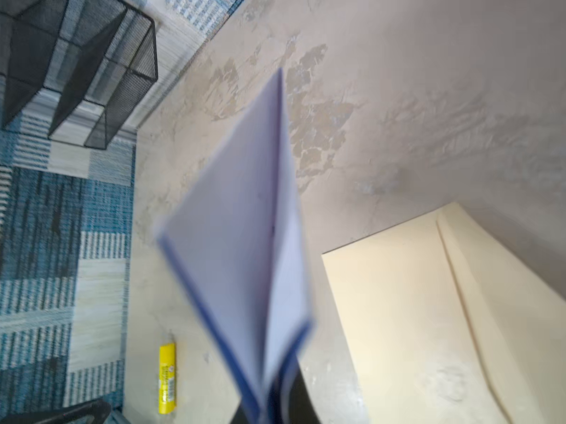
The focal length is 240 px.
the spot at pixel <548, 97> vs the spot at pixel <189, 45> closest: The spot at pixel <548, 97>
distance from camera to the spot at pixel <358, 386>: 0.212 meters
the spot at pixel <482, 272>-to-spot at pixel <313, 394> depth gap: 0.072 meters
